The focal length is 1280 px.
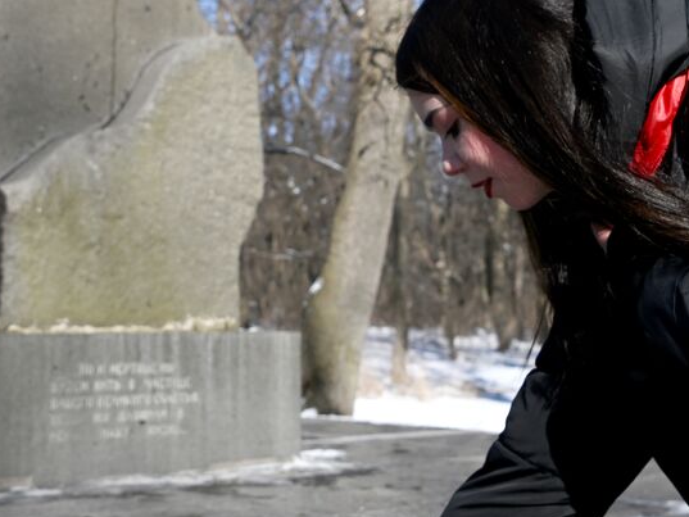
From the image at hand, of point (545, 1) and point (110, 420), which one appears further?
point (110, 420)

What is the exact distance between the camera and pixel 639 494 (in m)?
5.46

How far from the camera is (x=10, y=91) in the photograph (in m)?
5.77

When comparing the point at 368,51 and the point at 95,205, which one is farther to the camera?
the point at 368,51

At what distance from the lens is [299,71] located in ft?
58.7

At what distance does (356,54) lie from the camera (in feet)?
37.8

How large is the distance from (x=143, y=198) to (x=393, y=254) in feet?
43.4

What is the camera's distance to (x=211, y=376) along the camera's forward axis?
579cm

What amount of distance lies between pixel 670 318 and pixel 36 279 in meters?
4.24

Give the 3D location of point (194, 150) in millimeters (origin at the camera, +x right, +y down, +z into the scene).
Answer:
(-698, -501, 5912)

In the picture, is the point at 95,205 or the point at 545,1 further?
the point at 95,205

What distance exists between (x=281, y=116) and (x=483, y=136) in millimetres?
15768

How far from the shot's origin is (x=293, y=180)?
18006 millimetres

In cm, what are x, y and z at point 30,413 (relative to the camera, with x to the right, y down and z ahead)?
(-127, 63, 514)

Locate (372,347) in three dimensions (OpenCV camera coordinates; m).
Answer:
(0.44, 1.45, 21.33)

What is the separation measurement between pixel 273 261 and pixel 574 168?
16929mm

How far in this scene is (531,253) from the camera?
1.80m

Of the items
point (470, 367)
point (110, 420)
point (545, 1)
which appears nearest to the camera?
point (545, 1)

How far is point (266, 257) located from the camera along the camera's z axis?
1769 centimetres

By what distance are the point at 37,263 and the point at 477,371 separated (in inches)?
533

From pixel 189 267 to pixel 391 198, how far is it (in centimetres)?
472

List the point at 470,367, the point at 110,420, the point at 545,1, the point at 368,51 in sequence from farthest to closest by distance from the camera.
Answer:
the point at 470,367 > the point at 368,51 > the point at 110,420 > the point at 545,1

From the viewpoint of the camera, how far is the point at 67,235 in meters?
5.41
